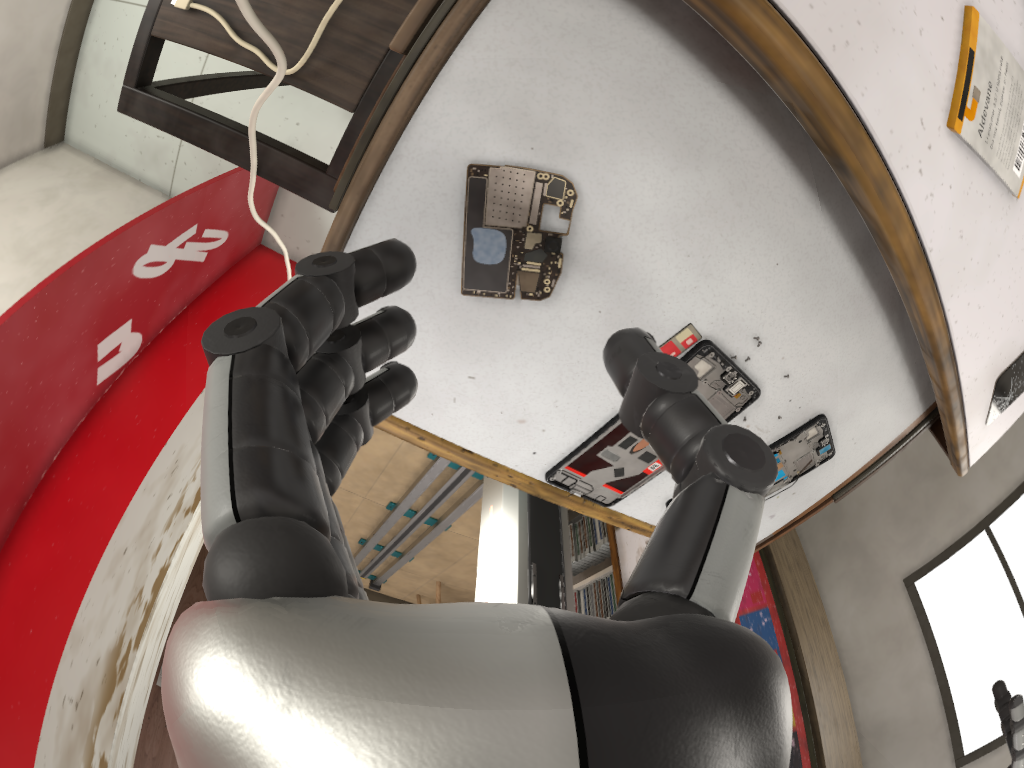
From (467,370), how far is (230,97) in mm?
1048

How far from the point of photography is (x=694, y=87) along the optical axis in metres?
0.14

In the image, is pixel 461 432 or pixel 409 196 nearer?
pixel 409 196

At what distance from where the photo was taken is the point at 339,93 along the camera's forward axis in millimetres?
268

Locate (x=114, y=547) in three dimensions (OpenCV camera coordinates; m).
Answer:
(-0.554, 0.228, 0.356)

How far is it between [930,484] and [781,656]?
109.6cm

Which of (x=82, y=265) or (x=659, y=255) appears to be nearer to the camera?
(x=659, y=255)

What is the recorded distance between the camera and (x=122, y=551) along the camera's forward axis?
0.36 metres

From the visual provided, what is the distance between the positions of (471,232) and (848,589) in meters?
1.93

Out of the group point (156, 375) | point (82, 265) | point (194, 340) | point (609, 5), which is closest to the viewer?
point (609, 5)

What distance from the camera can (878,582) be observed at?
1.05 m

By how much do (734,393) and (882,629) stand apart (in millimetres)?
1715

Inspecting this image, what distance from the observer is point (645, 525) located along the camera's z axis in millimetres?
366

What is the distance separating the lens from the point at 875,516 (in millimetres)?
1198

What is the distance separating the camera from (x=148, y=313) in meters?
0.53

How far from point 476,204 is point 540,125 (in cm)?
4.9

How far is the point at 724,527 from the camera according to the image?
0.232ft

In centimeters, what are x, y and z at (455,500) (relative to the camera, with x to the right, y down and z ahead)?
(-23.1, 47.7, 164.7)

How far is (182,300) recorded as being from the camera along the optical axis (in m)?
0.65

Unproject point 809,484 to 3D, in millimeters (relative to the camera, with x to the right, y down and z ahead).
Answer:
(302, 102, 338)

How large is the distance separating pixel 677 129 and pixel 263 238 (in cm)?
111.1

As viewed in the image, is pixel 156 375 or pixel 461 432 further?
pixel 156 375

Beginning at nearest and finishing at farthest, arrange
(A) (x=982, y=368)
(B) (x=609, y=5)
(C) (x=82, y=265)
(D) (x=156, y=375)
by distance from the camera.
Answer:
(B) (x=609, y=5) → (A) (x=982, y=368) → (C) (x=82, y=265) → (D) (x=156, y=375)
